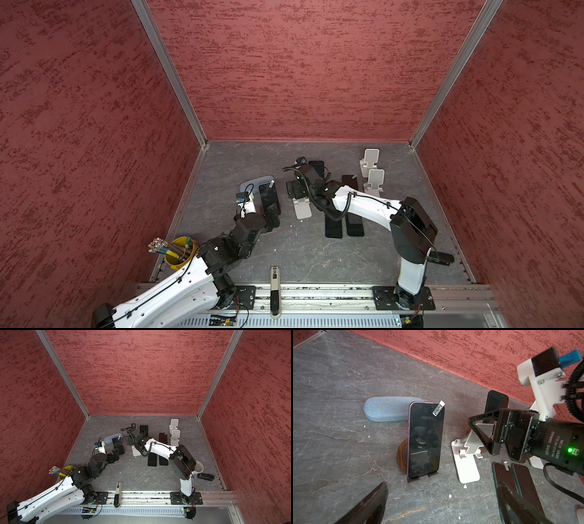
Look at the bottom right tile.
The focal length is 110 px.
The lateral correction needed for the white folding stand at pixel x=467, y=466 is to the right.
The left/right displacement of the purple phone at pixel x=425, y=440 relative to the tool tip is 0.030 metres left.
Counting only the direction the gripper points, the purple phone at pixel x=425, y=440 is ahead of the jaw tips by 0.123 metres.
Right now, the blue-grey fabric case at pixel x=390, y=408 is 0.256 metres from the gripper tips.
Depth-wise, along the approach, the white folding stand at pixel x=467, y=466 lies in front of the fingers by 0.170 metres.
